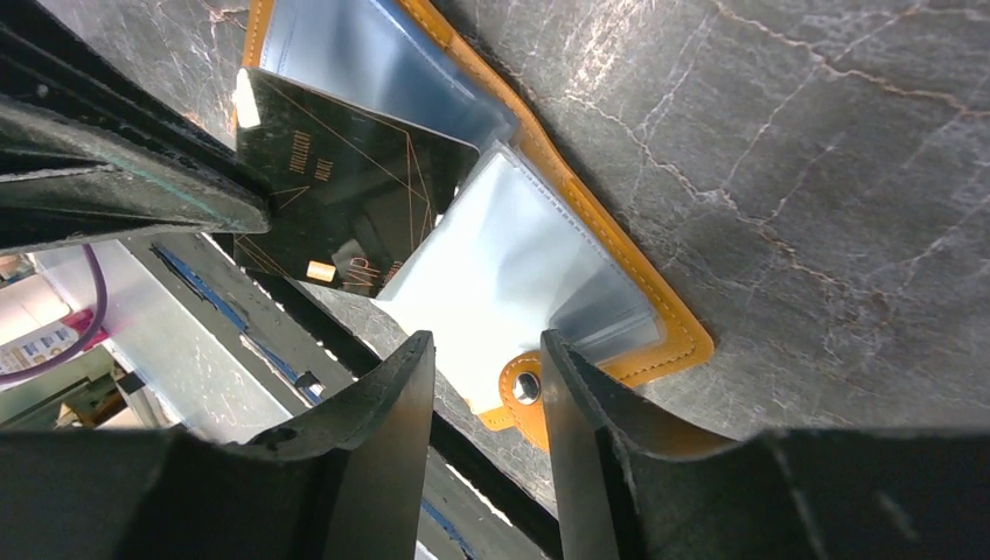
If the photo were rotated 90 degrees clockwise, would the sleeve at (514, 256) appear below or above the black credit card at (350, 193)? -> Below
Suppose the camera were aimed squarely at the black credit card at (350, 193). Which way, left or right, should it pan to center the sleeve at (514, 256)? -> Right
